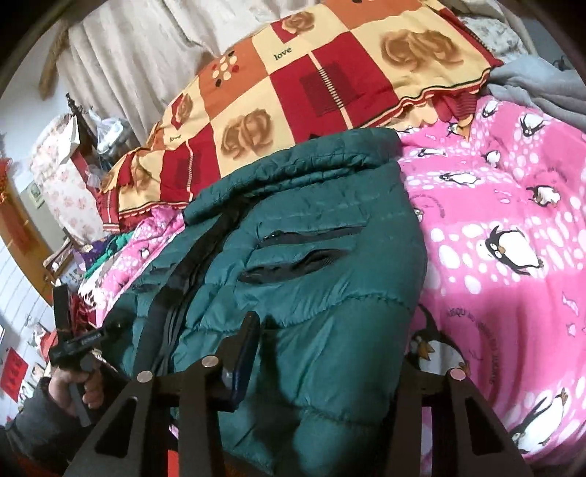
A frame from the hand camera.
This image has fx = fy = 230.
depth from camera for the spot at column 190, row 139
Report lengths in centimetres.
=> about 67.8 centimetres
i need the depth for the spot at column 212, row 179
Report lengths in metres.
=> about 0.648 metres
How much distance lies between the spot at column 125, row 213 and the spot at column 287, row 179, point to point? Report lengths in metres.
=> about 0.697 metres
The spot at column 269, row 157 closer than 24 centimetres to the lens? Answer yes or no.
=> no
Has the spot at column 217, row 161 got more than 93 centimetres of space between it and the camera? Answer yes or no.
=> no
